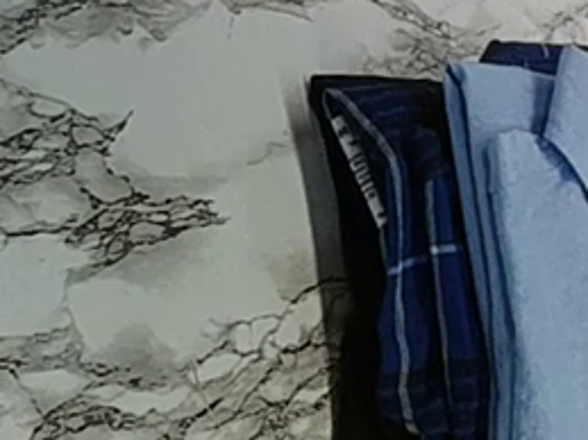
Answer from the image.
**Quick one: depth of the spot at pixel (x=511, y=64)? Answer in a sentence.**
The depth of the spot at pixel (x=511, y=64) is 13.5 inches.

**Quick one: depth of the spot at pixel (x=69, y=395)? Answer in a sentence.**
The depth of the spot at pixel (x=69, y=395) is 10.2 inches.

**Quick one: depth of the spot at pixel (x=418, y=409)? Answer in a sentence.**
The depth of the spot at pixel (x=418, y=409) is 11.9 inches.

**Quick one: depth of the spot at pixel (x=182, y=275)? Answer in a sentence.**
The depth of the spot at pixel (x=182, y=275) is 11.7 inches.

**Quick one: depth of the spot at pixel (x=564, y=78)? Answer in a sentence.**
The depth of the spot at pixel (x=564, y=78) is 12.9 inches.

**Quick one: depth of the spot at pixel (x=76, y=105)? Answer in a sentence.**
The depth of the spot at pixel (x=76, y=105) is 11.3 inches.

